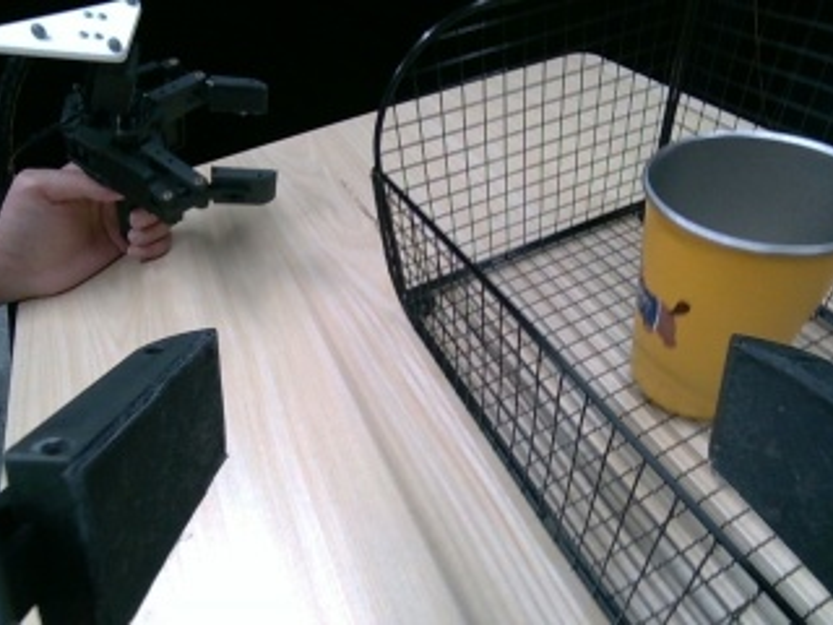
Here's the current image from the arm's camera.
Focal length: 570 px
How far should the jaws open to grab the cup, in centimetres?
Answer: 8.2
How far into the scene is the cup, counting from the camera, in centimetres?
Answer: 19.7
